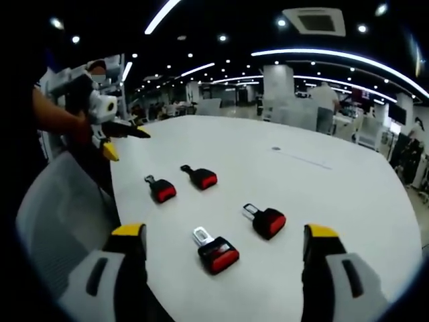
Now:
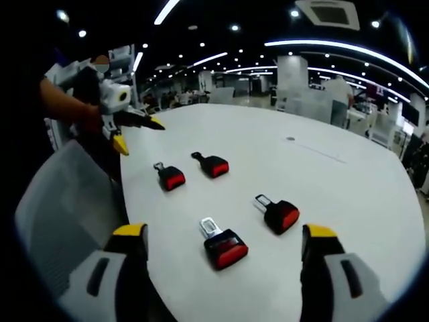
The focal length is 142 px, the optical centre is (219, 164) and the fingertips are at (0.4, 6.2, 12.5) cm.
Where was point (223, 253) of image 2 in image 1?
[216, 258]
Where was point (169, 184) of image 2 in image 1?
[160, 197]
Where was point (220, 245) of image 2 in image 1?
[213, 251]
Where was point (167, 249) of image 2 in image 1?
[163, 258]
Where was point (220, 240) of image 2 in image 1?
[212, 247]
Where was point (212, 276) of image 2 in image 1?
[207, 281]
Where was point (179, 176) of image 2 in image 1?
[170, 188]
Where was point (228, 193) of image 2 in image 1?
[218, 204]
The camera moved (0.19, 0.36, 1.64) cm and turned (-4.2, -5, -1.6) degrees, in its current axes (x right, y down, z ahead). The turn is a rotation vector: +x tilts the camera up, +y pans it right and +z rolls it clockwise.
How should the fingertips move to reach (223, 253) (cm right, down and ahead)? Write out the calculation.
Match in image 1: (216, 258)
Lens distortion: too large to triangulate
Depth by eye ≈ 15.3 cm
Right of the camera ≈ 0.5 cm
Down from the camera ≈ 11.1 cm
Offset = (right, down, depth) - fingertips = (0.5, 11.1, 15.3) - (0.4, 6.2, 12.5) = (0.1, 4.9, 2.8) cm
Would closing now pinch that exact spot? no
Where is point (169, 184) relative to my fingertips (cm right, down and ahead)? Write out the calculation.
Match in image 1: (160, 197)
Lens distortion: small
Without the rotation = (160, 197) rotated by (4.2, 5, 1.6) degrees = (174, 184)
Disparity in x = 174 - 169 = 5 px, too small to triangulate
Depth by eye ≈ 29.3 cm
Right of the camera ≈ -10.9 cm
Down from the camera ≈ 4.3 cm
Offset = (right, down, depth) - fingertips = (-10.9, 4.3, 29.3) - (0.4, 6.2, 12.5) = (-11.3, -1.9, 16.8) cm
Would closing now pinch that exact spot? no
